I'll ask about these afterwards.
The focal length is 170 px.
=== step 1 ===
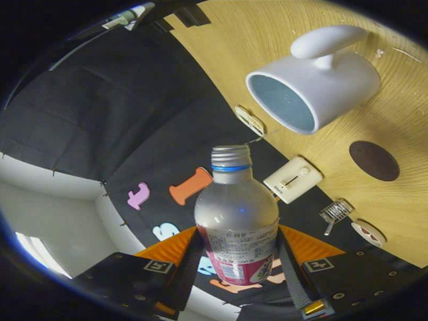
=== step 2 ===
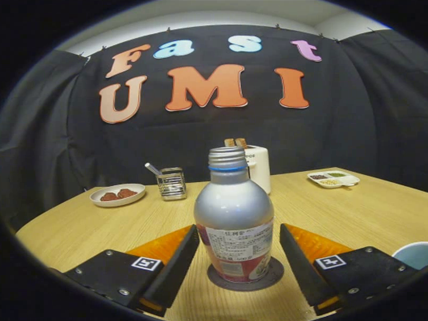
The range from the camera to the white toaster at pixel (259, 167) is 38.1 cm.
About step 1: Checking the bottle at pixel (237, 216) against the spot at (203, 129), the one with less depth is the bottle at pixel (237, 216).
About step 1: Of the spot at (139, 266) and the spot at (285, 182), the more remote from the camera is the spot at (285, 182).
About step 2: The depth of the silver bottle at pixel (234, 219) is 10.2 cm.
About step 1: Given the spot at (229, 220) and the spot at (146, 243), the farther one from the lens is the spot at (146, 243).
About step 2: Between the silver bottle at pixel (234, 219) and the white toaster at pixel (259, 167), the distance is 29.5 cm.
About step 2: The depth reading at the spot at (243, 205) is 10.5 cm.
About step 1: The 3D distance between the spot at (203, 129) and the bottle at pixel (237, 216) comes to 73.1 cm.
